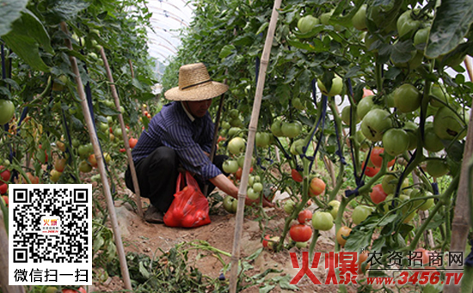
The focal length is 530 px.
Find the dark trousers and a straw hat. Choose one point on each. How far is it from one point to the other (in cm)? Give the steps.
Dark trousers: at (162, 176), depth ≈ 282.6 cm
Straw hat: at (195, 84), depth ≈ 265.8 cm
Gap in the image plane ≈ 51.2 cm
Depth gap = 282.6 − 265.8 = 16.8 cm
Straight-line distance = √(gap in the image plane² + depth gap²) = √(51.2² + 16.8²) = 53.9 cm
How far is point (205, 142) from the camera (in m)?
3.04
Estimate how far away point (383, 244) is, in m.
1.33
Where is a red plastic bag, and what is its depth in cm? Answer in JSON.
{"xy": [187, 204], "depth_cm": 274.2}
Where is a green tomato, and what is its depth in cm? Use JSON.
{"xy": [449, 125], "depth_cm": 129.7}
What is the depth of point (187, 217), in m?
2.73
